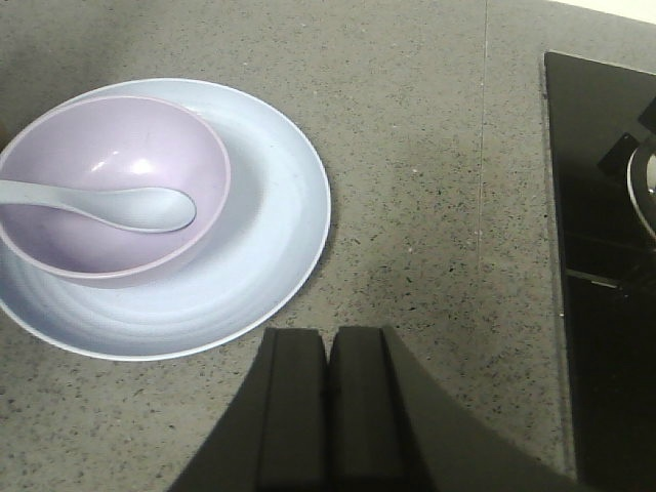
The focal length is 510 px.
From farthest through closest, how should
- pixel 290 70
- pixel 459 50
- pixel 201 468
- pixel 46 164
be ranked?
pixel 459 50
pixel 290 70
pixel 46 164
pixel 201 468

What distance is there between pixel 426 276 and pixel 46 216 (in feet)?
0.820

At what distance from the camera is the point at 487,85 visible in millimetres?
479

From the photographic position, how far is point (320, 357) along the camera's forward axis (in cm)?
9.9

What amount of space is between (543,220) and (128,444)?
0.324 metres

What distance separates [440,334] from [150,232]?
0.658 feet

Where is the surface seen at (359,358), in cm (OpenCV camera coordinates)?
(0.6, 2.6, 10.1)

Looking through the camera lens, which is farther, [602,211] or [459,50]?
[459,50]

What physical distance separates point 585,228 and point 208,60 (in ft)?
1.125

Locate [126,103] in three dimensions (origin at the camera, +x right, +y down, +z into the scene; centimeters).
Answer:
(-13.2, -8.3, 33.6)

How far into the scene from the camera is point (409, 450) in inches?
2.91

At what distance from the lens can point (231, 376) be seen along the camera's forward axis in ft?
0.997

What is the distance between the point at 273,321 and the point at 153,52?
277 mm

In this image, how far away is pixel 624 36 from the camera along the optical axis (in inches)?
21.69

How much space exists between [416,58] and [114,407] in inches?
15.35

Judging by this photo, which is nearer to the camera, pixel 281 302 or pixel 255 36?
pixel 281 302

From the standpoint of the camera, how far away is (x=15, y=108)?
1.307 feet

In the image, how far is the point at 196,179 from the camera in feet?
1.152

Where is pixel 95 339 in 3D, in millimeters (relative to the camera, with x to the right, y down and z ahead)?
(-131, 63, 291)

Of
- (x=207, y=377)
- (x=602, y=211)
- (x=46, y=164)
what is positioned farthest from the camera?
(x=602, y=211)

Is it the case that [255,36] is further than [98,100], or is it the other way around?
[255,36]

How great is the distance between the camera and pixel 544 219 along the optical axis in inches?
15.63

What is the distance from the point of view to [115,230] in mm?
337
